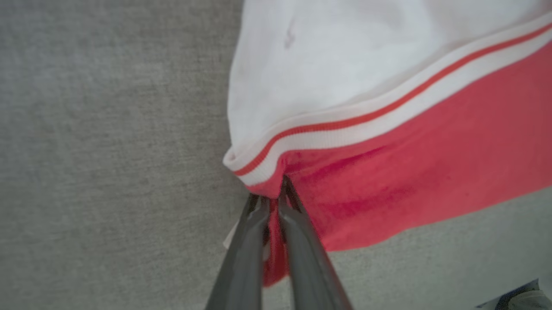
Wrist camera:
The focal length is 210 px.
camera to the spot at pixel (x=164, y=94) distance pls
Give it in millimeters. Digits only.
92
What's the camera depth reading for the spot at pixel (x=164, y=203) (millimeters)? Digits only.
101
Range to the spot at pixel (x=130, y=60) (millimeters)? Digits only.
88
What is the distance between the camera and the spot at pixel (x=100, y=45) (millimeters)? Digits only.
86
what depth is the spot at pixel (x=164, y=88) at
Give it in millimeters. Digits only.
91
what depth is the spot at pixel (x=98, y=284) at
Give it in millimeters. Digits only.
105
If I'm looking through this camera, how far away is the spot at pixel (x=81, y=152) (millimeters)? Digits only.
92
